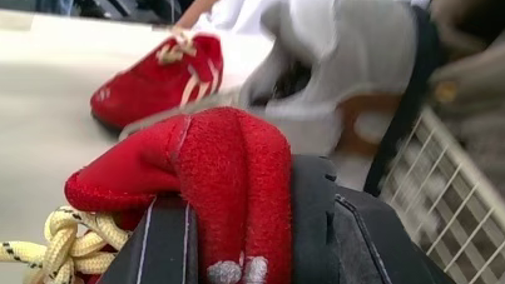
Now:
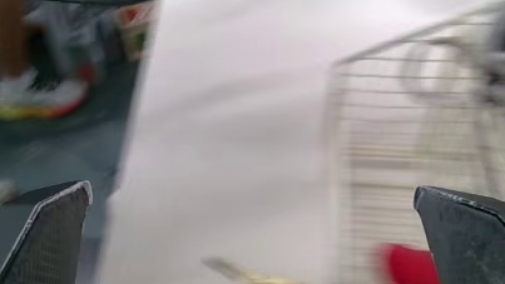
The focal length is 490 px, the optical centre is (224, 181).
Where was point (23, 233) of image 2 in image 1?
on the gripper
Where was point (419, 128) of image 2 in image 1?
hidden
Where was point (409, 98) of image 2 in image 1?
hidden
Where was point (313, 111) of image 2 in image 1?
hidden
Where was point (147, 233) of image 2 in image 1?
out of view
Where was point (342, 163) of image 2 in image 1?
hidden
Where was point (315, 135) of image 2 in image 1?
hidden
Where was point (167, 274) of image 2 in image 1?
out of view
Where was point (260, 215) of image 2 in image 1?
out of view
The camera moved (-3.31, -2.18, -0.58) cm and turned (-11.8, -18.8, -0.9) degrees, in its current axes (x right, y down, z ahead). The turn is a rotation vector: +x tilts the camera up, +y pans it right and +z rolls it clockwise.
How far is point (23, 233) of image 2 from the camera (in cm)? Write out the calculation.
Same point in image 1: it moves with the camera, so can't triangulate
Depth by eye: about 7.1 cm
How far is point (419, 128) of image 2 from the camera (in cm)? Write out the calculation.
Same point in image 1: hidden, so can't triangulate
Depth by eye: about 37.5 cm
